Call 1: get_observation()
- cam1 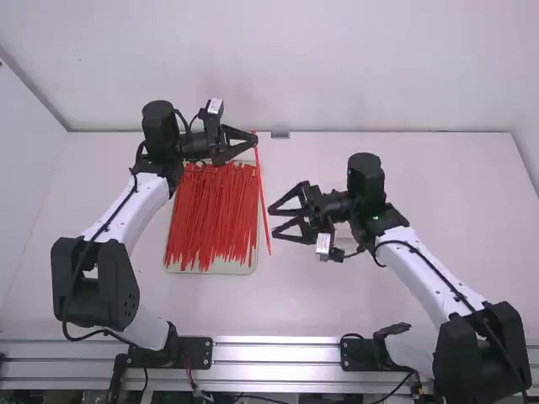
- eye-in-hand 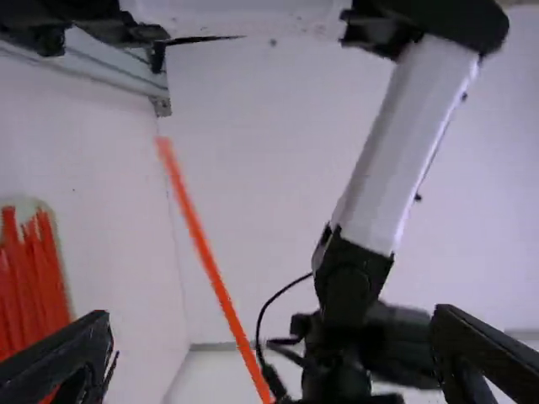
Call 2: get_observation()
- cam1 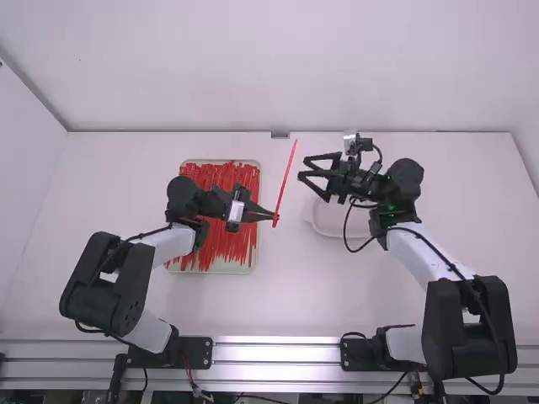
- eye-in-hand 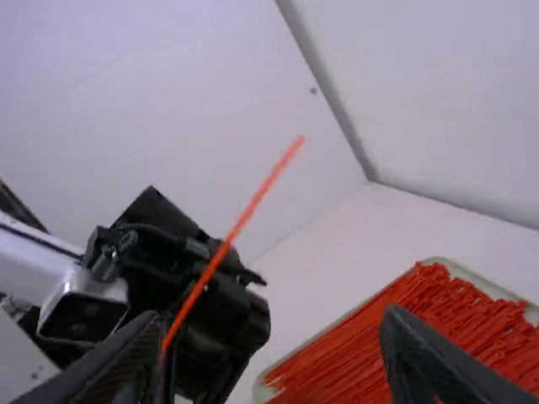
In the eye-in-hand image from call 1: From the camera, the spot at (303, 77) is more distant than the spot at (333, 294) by 48.2 centimeters.
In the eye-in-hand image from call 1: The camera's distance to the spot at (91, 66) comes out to 48.2 centimeters.
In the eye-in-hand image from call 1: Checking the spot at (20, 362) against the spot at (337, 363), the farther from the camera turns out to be the spot at (337, 363).
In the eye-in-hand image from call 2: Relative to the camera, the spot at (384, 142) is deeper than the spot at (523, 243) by 31.9 centimeters.
